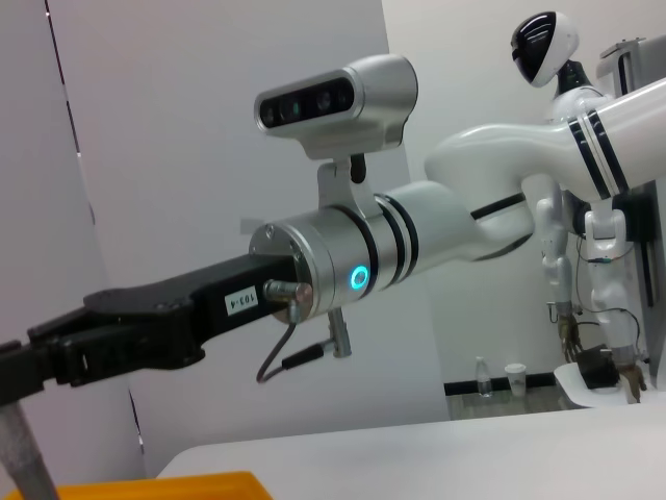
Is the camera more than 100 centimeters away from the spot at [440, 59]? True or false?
True

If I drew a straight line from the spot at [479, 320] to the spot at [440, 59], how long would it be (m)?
About 1.15 meters.

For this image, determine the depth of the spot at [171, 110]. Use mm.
The spot at [171, 110] sits about 782 millimeters away.

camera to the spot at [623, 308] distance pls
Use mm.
Maybe 1785 millimeters.

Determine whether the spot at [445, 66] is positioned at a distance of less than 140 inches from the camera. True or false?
True

